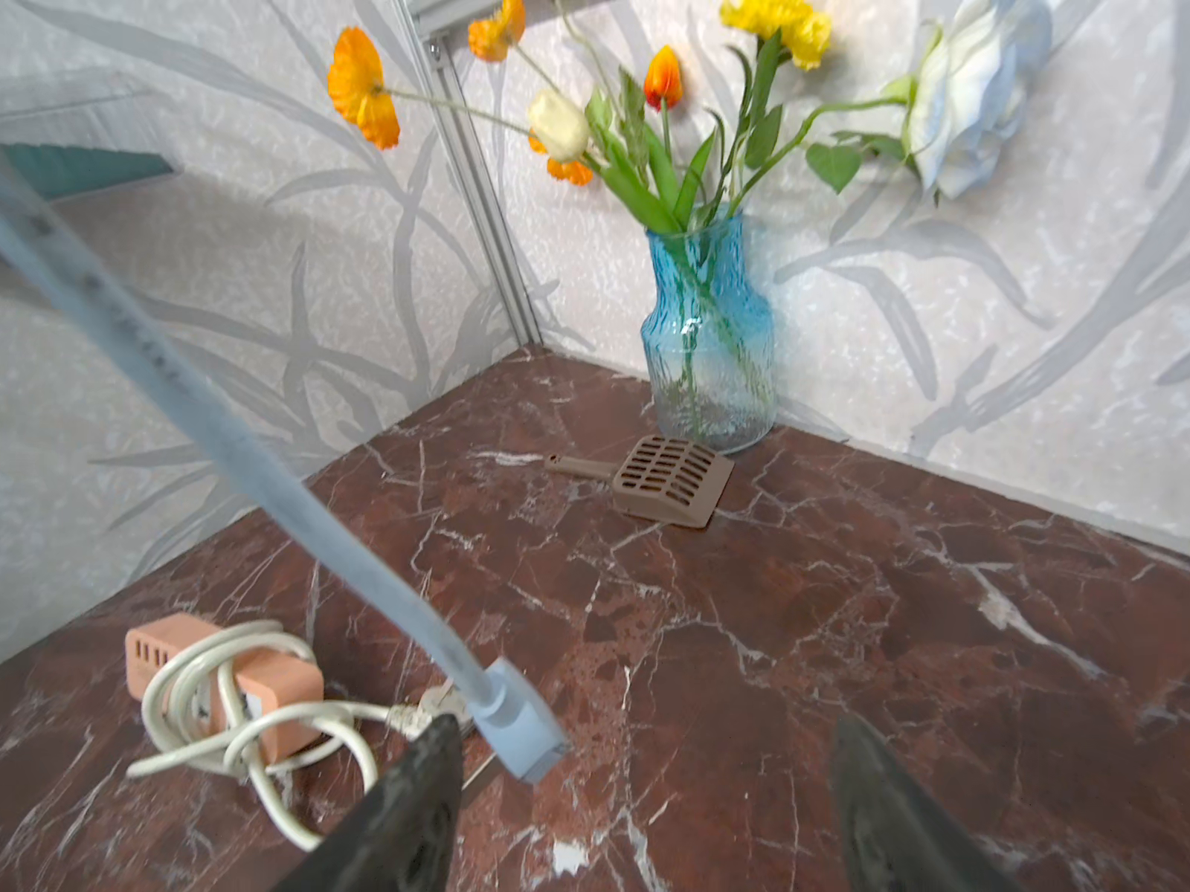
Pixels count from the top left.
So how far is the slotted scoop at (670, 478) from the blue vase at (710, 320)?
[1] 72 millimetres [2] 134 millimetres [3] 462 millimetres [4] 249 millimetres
[2]
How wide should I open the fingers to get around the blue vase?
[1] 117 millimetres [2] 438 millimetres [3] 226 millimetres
[1]
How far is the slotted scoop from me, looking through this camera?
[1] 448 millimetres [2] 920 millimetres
[1]
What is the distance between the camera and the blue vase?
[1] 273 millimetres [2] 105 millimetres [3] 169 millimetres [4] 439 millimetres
[4]
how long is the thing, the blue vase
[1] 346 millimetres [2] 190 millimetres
[2]
